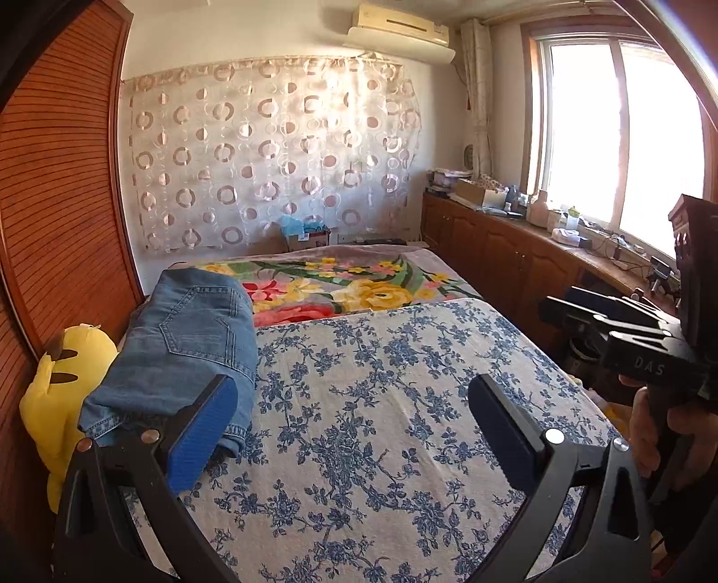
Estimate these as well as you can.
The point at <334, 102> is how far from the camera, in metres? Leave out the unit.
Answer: 1.66
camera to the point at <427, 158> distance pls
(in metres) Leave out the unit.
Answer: 2.05
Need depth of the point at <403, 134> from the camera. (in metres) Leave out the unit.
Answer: 1.90
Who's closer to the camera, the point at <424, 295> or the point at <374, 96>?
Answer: point at <424, 295>
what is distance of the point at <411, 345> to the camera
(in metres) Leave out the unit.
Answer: 0.41
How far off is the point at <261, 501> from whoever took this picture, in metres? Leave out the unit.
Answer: 0.20
